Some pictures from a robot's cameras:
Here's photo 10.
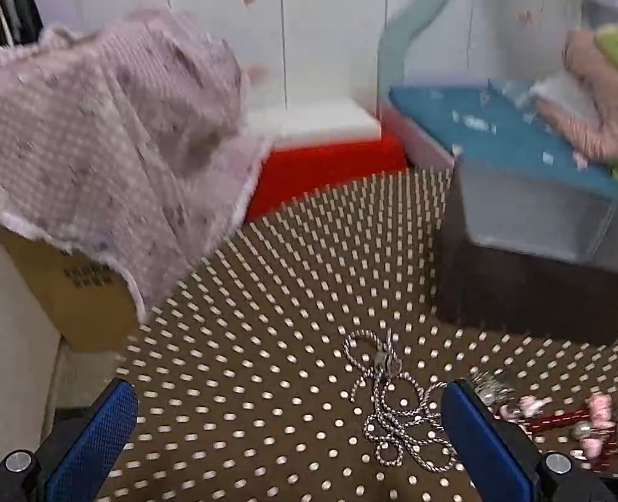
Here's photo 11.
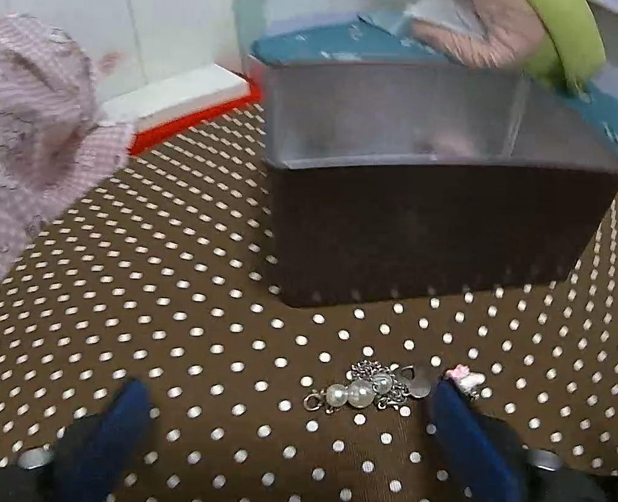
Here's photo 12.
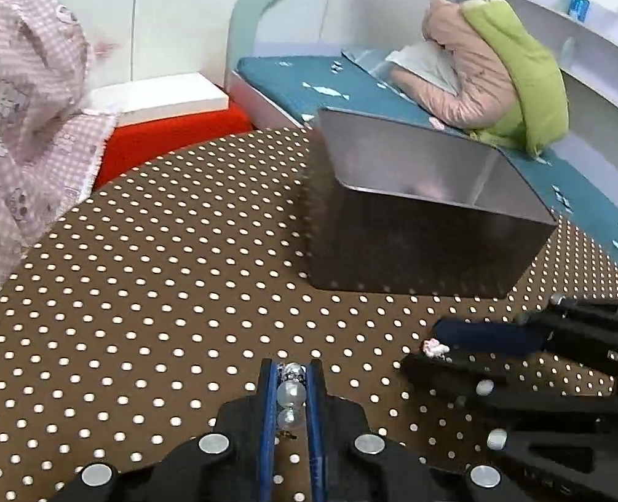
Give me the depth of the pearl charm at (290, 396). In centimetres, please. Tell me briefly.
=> The pearl charm at (290, 396) sits about 11.2 cm away.
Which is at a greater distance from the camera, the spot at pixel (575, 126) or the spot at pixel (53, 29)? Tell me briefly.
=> Looks like the spot at pixel (575, 126).
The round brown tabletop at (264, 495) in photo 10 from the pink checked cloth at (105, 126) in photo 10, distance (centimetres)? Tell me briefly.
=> Somewhere around 65.1 cm.
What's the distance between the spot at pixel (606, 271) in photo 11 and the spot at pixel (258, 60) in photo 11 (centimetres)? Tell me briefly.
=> About 133.2 cm, straight-line.
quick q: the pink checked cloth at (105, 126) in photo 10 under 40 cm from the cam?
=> No
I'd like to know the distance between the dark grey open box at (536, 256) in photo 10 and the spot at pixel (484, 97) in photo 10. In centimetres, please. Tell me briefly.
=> About 153.3 cm, straight-line.
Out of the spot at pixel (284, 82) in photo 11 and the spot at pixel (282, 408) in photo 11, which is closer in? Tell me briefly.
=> The spot at pixel (282, 408) in photo 11 is closer to the camera.
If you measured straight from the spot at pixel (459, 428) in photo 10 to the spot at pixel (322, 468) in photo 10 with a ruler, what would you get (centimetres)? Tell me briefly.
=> Estimated: 9.1 cm.
